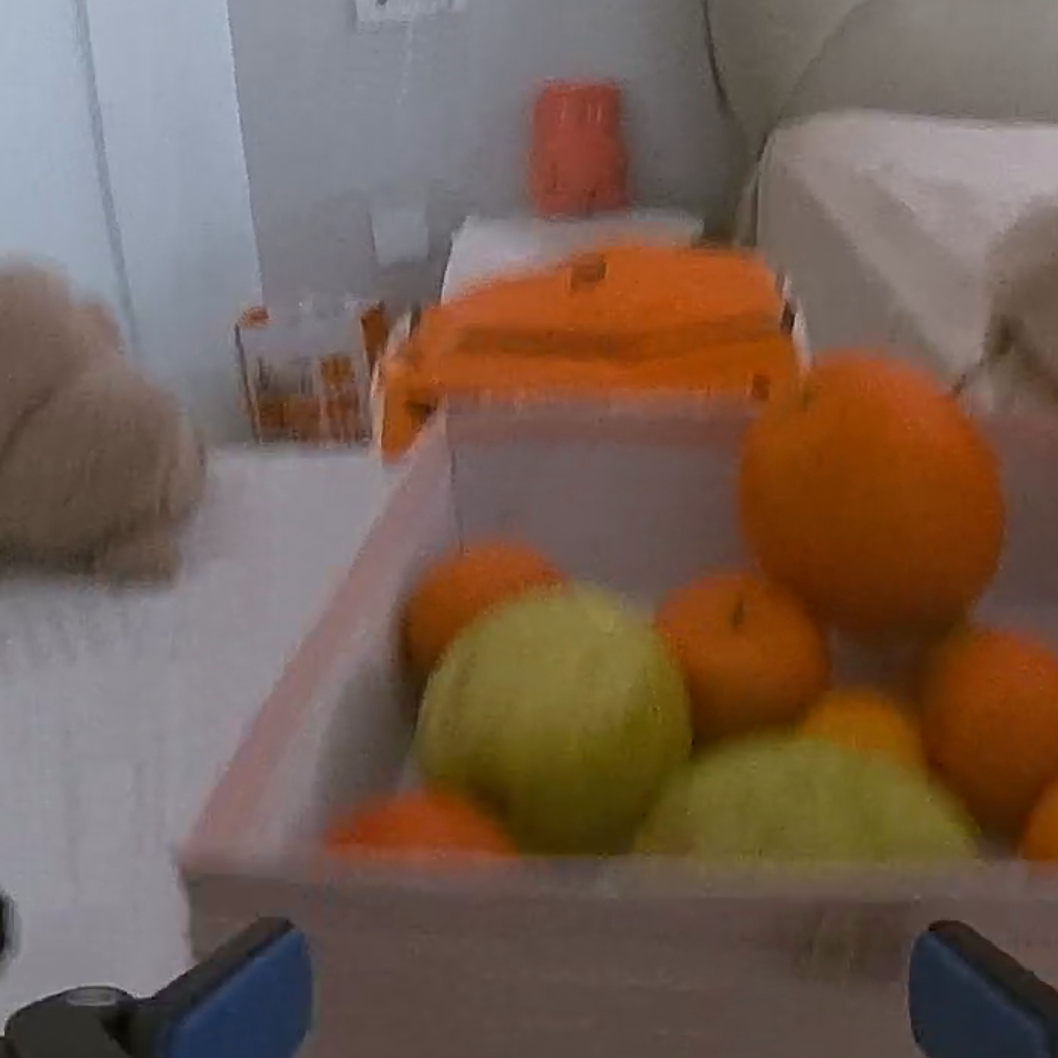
Q: If you scanned the image starting at its right edge, which would you reach last, the large orange @ (870, 516) or the orange tissue pack?
A) the large orange
B) the orange tissue pack
A: B) the orange tissue pack
Q: Judging sizes from this photo as if everything were the same distance away, would you underestimate or overestimate the size of the orange tissue pack relative to the large orange @ (870, 516)?
A) underestimate
B) overestimate
A: A) underestimate
Q: Taking x to grow rightward, would the offset dx = x_centre - x_object for the large orange @ (870, 516) be positive or negative?
A) positive
B) negative
A: B) negative
Q: If depth keying removed only the more distant of the large orange @ (870, 516) and the orange tissue pack, would the orange tissue pack stay in the picture?
A) no
B) yes
A: A) no
